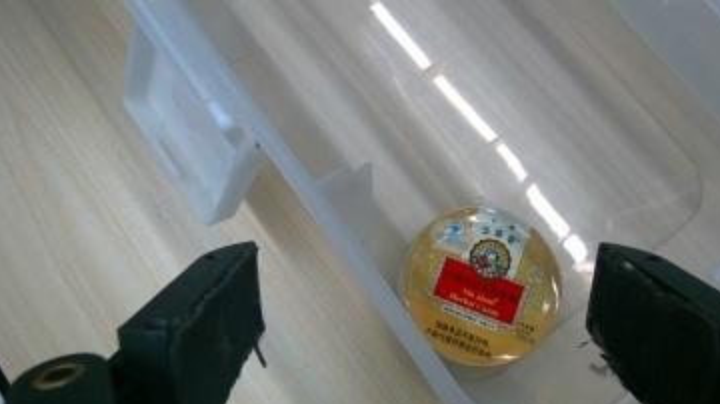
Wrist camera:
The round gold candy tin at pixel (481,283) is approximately 6.7 cm in width.
